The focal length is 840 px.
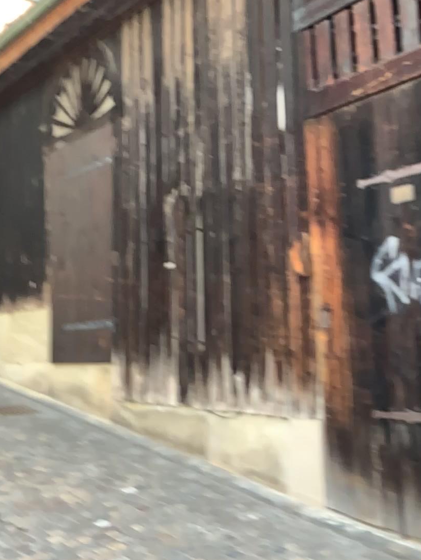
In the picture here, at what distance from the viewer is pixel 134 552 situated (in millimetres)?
4576

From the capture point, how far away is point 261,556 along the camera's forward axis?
453 centimetres

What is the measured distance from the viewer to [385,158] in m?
4.86

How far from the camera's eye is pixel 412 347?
470cm

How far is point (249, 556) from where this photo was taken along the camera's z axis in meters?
4.53

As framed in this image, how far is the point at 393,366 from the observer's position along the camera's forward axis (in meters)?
4.83
